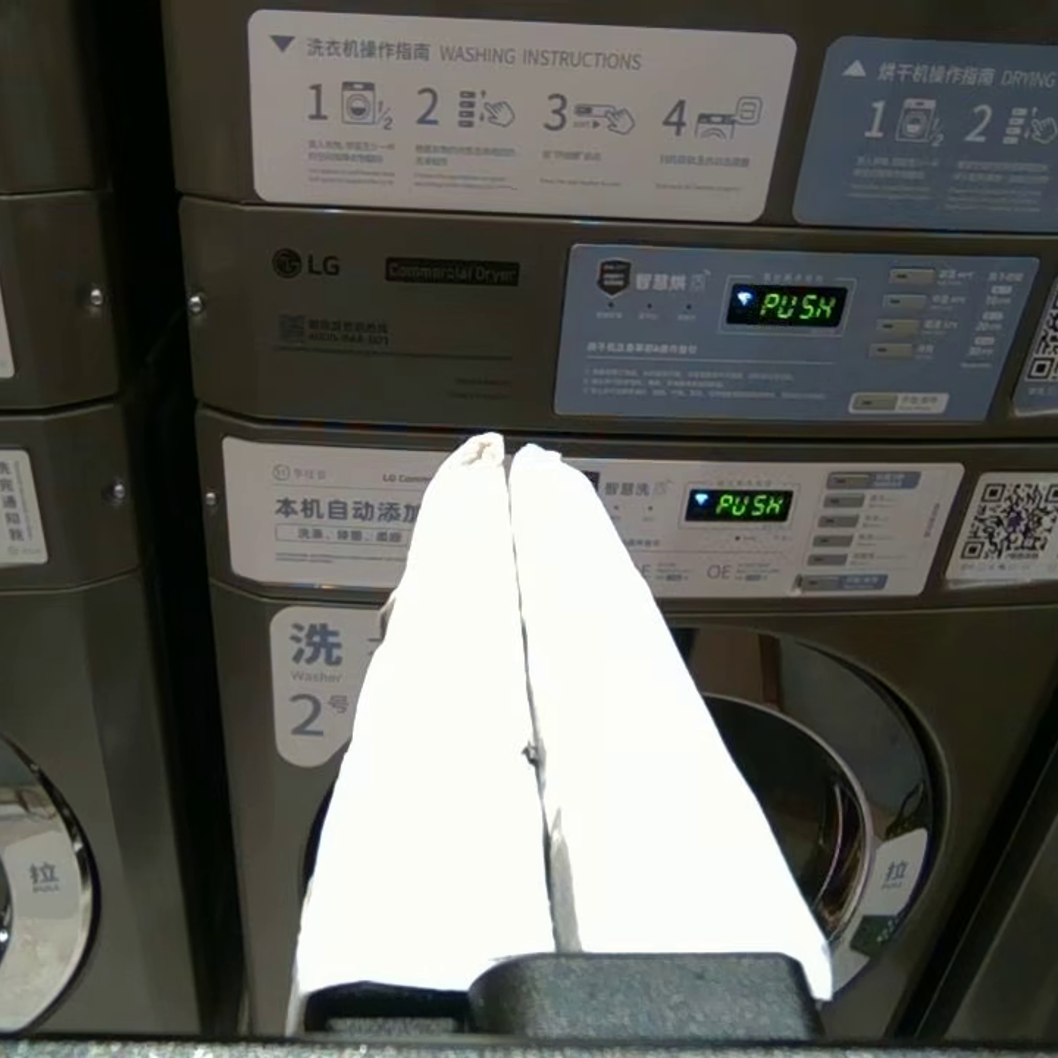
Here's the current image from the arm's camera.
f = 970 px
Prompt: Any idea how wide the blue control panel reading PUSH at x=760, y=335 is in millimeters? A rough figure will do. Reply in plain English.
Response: It's about 103 mm across.

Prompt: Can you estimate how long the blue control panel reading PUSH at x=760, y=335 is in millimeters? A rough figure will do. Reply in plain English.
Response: Somewhere around 279 mm.

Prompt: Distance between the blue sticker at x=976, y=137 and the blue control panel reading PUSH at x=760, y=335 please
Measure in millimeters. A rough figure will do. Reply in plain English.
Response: Looks like 151 mm.

